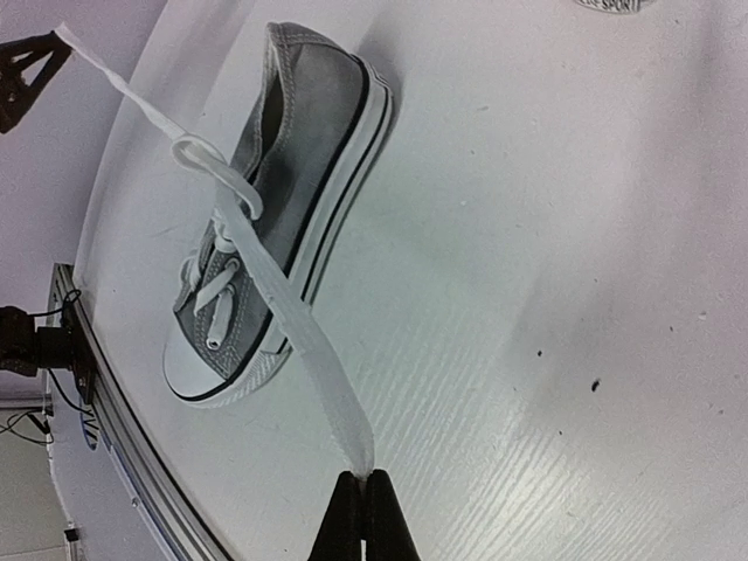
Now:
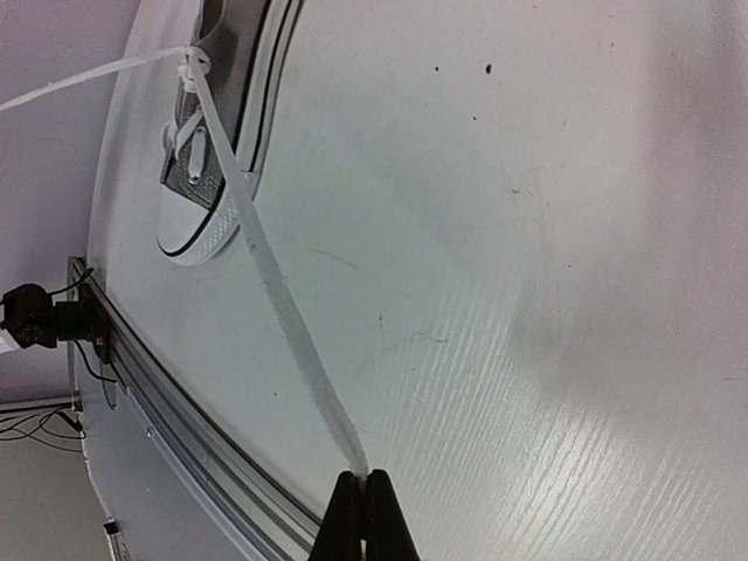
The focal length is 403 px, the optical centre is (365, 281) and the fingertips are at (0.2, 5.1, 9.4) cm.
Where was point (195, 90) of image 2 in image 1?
[231, 247]
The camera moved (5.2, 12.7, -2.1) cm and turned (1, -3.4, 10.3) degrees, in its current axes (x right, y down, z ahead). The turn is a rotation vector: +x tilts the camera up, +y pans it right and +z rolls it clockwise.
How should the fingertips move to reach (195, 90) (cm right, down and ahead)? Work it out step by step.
Same point in image 1: (231, 247)
Lens distortion: too large to triangulate
Estimated depth ≈ 23.8 cm
Right of the camera ≈ -11.6 cm
Down from the camera ≈ -13.1 cm
Offset = (right, down, depth) − fingertips = (-11.6, -13.1, 23.8) − (0.2, 5.1, 9.4) = (-11.8, -18.2, 14.4) cm
Between the fingers? no
